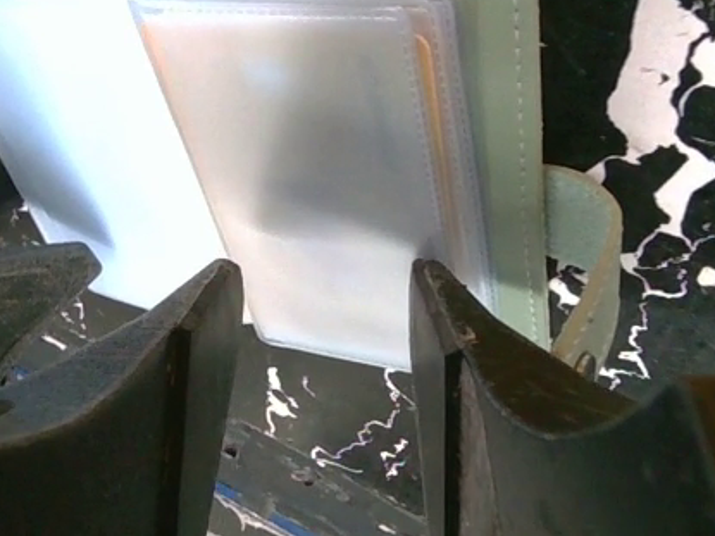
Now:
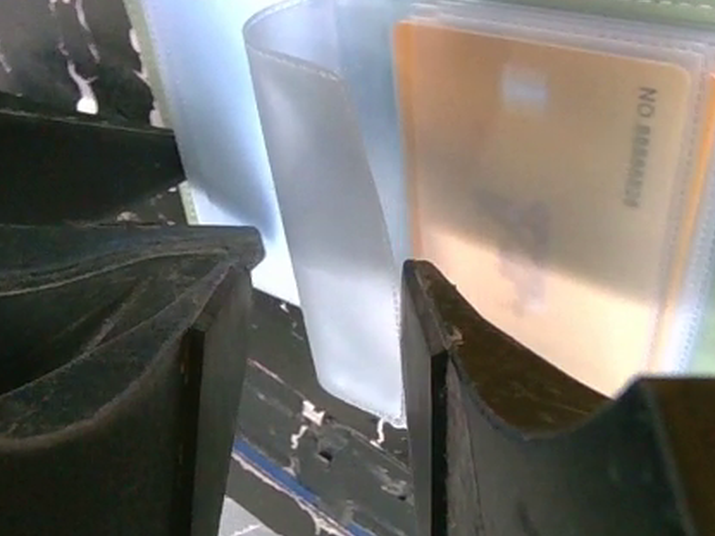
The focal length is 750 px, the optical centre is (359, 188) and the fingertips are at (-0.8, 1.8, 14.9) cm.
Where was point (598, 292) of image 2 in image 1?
[392, 260]
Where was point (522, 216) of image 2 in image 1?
[305, 196]
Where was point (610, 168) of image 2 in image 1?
[364, 139]
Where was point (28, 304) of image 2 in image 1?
out of view
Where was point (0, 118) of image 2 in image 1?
out of view
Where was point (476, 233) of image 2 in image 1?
[271, 218]
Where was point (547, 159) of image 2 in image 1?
[306, 137]
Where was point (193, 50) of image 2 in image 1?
out of view
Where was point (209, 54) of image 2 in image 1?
[2, 73]
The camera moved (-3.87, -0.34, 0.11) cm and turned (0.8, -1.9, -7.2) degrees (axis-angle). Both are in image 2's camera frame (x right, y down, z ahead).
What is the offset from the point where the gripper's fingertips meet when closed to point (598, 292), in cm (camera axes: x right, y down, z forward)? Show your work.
Same point in image 1: (392, 260)
Lens distortion: small
Corrected for the turn = (392, 260) rotated by (-0.8, 1.9, 7.2) degrees = (407, 276)
Disparity in x = 407 − 598 = -191 px
Pixels from centre = 407 − 359 = 48 px
Depth = (focal length × move right − pixels from centre × move ahead) ÷ disparity = (750 × (-3.87) − 48 × 0.11) ÷ (-191) = (-2902.5 − 5.28) ÷ (-191) = -2907.78 ÷ (-191) = 15.2 cm
Right of the camera = (x − centre x) × depth ÷ focal length = (598 − 359) × 15.2 ÷ 750 = 4.8 cm
Down from the camera = (y − centre y) × depth ÷ focal length = (292 − 188) × 15.2 ÷ 750 = 2.1 cm
From the fingertips = (right, down, depth) − fingertips = (4.8, 2.1, 15.2) − (-0.8, 1.8, 14.9) = (5.6, 0.3, 0.3) cm
Between the fingers? no
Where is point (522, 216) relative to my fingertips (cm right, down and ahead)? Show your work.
Same point in image 1: (305, 196)
Lens distortion: small
Corrected for the turn = (305, 196) rotated by (-0.8, 1.9, 7.2) degrees = (329, 201)
Disparity in x = 329 − 522 = -193 px
Pixels from centre = 329 − 359 = -30 px
Depth = (focal length × move right − pixels from centre × move ahead) ÷ disparity = (750 × (-3.87) − (-30) × 0.11) ÷ (-193) = (-2902.5 − (-3.3)) ÷ (-193) = -2899.2 ÷ (-193) = 15.0 cm
Right of the camera = (x − centre x) × depth ÷ focal length = (522 − 359) × 15.0 ÷ 750 = 3.3 cm
Down from the camera = (y − centre y) × depth ÷ focal length = (216 − 188) × 15.0 ÷ 750 = 0.6 cm
From the fingertips = (right, down, depth) − fingertips = (3.3, 0.6, 15.0) − (-0.8, 1.8, 14.9) = (4.1, -1.2, 0.1) cm
Between the fingers? maybe
